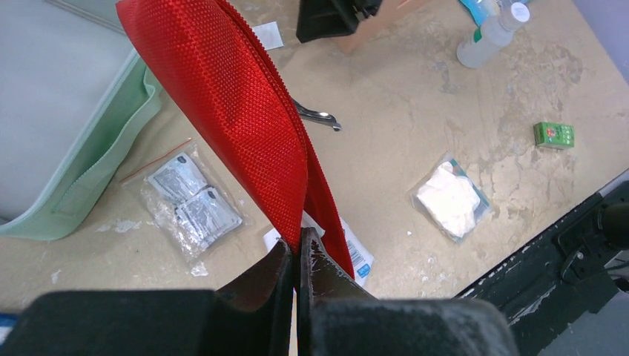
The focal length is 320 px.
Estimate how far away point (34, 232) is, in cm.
27.2
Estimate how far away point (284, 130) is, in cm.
10.7
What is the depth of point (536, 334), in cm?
40.5
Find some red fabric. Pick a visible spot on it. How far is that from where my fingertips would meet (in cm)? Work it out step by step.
Where the fingertips would meet: at (302, 235), depth ≈ 14.8 cm
Red fabric: at (202, 51), depth ≈ 8.4 cm
Ahead = object depth − fingertip depth = 8.4 − 14.8 = -6.4 cm
Right of the fingertips ≈ -2.3 cm
Down from the fingertips ≈ -5.9 cm
Total distance = √(ahead² + right² + down²) = √((-6.4)² + (-2.3)² + (-5.9)²) = 9.0 cm
